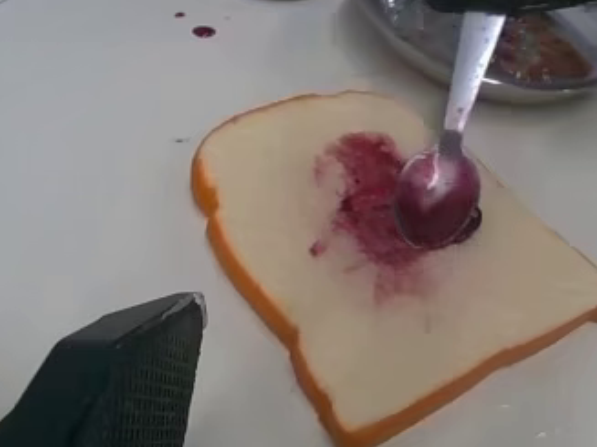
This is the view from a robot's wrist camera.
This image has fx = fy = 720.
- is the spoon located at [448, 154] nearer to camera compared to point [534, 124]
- Yep
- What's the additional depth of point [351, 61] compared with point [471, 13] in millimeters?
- That's about 83 mm.
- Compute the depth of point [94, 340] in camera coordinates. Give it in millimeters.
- Around 78 mm.
